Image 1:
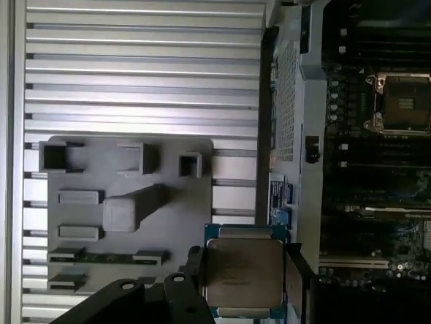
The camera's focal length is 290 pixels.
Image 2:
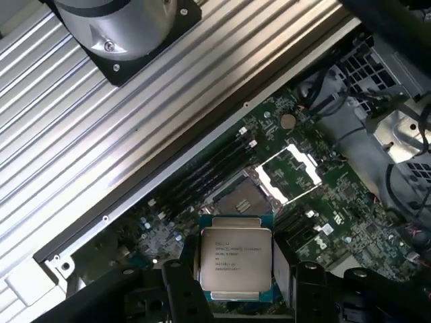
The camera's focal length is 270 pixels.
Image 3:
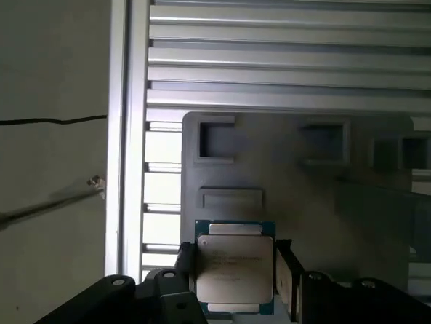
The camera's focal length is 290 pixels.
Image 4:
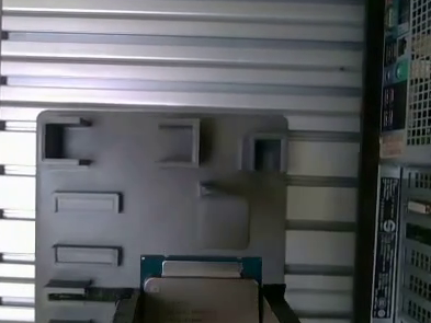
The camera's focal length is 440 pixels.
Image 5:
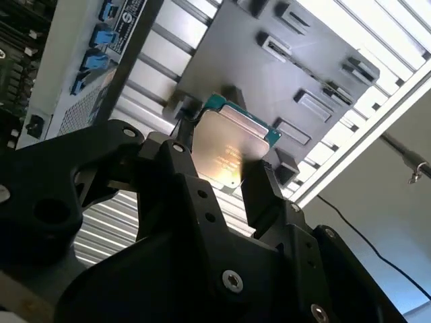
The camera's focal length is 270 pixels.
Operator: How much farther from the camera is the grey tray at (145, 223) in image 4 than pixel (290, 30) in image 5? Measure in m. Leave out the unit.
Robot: 0.057
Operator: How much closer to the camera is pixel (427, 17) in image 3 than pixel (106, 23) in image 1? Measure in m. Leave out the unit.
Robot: 0.116
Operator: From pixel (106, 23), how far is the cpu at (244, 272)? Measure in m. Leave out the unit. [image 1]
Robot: 0.372
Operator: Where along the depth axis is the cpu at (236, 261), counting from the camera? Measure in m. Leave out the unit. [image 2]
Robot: 0.157
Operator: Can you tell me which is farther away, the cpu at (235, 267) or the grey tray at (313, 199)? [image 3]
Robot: grey tray
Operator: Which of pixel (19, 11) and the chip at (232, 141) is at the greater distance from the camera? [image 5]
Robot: pixel (19, 11)
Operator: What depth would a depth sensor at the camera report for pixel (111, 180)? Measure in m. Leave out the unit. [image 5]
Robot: 0.100
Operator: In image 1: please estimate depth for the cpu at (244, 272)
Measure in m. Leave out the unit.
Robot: 0.156
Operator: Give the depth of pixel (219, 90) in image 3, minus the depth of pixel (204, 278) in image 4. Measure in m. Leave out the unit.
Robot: 0.119
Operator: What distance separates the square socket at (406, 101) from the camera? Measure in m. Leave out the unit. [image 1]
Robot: 0.348
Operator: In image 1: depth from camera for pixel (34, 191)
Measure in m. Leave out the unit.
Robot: 0.394
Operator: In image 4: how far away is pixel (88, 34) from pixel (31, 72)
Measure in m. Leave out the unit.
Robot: 0.061
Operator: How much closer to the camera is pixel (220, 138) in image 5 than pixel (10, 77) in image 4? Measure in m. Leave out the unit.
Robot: 0.234
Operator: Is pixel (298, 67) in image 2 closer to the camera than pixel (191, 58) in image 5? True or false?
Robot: true
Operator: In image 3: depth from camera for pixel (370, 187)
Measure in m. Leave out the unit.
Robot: 0.206
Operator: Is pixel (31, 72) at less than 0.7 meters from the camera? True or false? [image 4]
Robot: true
